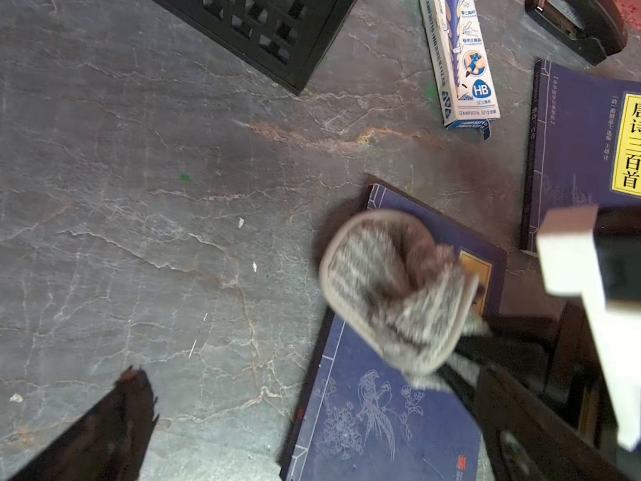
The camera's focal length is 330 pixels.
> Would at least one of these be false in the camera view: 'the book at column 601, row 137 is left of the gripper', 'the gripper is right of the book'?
Yes.
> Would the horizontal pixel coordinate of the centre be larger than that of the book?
No.
